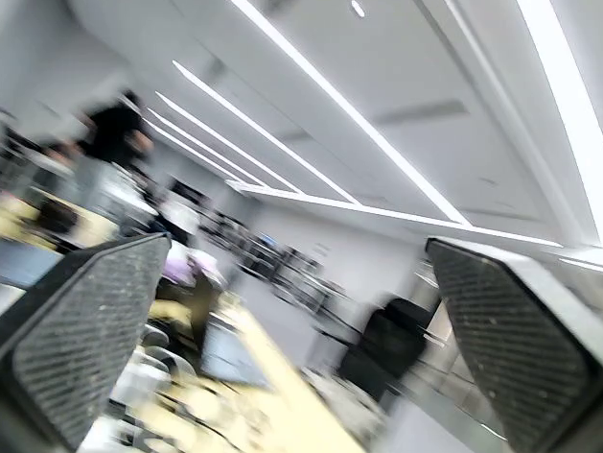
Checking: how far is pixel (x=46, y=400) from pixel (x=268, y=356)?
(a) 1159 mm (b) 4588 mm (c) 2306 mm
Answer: (a)
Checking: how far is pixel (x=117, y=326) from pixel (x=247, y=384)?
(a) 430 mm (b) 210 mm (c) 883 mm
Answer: (c)
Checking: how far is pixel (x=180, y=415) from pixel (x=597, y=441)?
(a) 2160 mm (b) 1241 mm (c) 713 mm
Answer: (c)
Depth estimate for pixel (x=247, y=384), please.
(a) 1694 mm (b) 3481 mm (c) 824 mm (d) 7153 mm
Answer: (c)
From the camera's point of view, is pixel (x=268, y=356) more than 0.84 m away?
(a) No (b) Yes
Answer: (b)
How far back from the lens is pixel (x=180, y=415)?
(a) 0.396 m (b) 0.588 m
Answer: (b)
